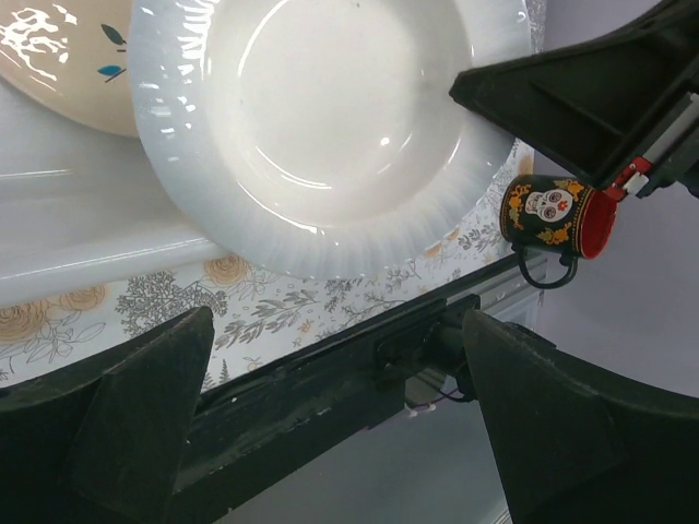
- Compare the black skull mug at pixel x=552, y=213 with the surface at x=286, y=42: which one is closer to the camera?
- the surface at x=286, y=42
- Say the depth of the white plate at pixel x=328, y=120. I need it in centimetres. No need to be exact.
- 21 cm
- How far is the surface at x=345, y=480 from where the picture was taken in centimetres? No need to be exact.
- 52 cm
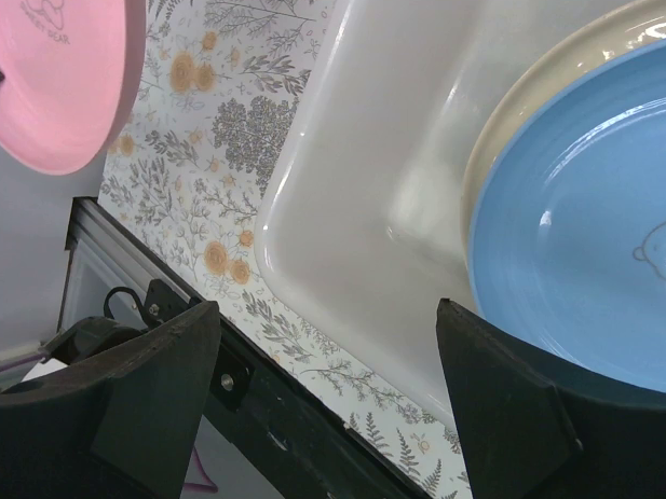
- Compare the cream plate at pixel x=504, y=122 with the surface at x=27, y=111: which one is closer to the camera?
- the cream plate at pixel x=504, y=122
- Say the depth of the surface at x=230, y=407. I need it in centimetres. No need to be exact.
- 50 cm
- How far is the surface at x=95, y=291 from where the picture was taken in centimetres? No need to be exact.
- 66 cm
